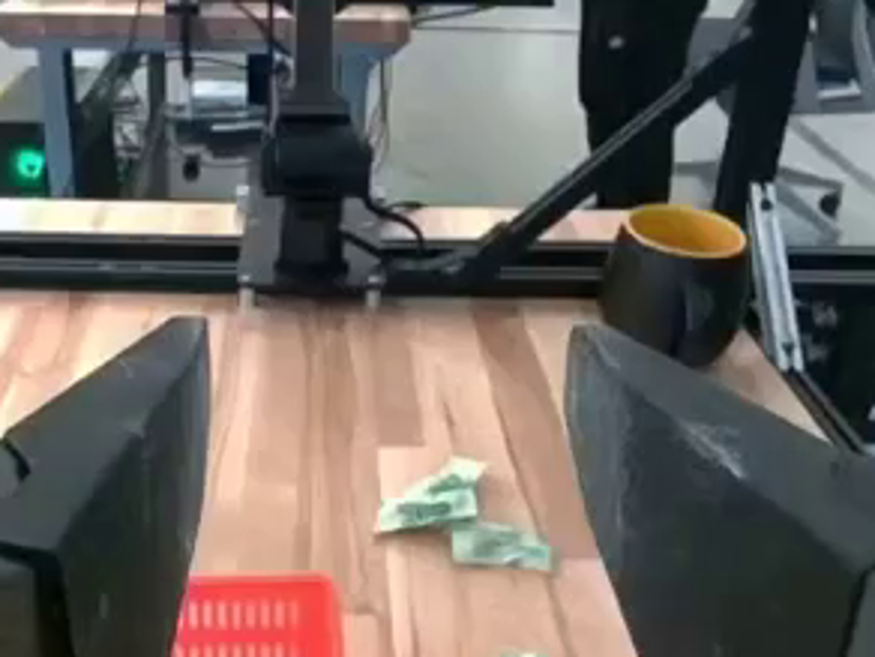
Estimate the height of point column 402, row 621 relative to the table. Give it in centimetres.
Its height is 0.0 cm.
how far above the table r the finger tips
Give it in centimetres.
The tips are 35.8 cm up.
